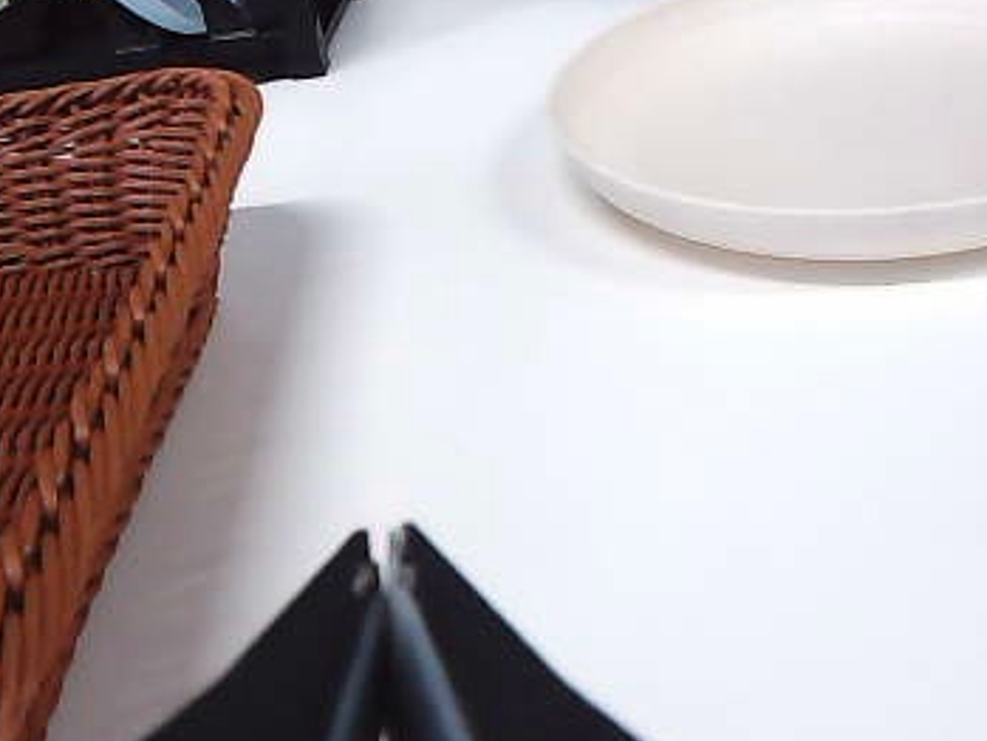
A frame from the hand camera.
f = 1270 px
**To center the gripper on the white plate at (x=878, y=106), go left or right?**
The white plate at (x=878, y=106)? right.

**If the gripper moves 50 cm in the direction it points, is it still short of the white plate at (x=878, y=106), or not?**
No

